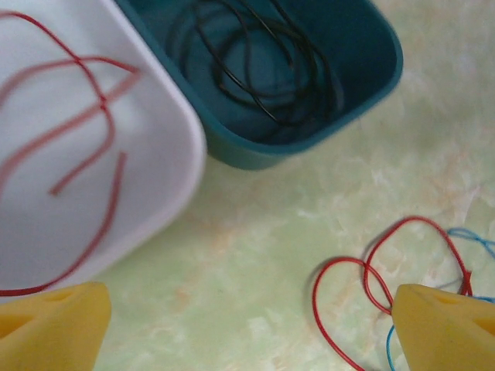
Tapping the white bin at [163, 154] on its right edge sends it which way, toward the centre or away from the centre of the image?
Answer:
away from the centre
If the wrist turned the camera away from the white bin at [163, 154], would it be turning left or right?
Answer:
right
